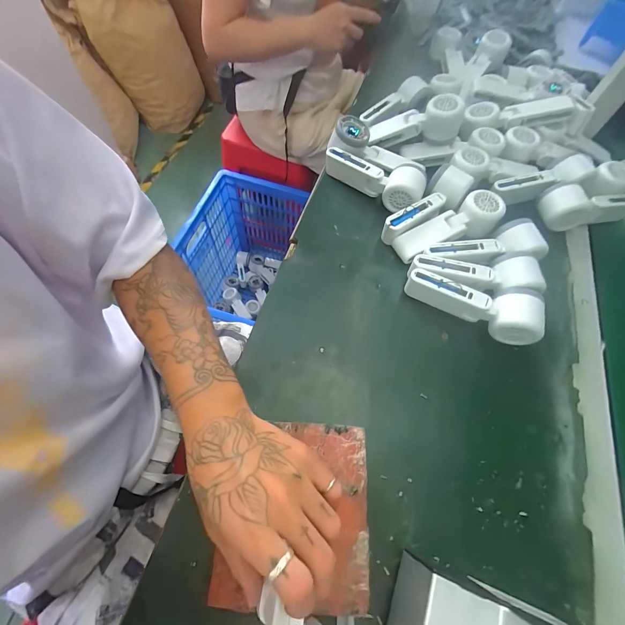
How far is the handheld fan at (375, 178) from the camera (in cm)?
49.6
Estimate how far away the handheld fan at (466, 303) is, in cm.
39.8
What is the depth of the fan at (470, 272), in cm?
41.5
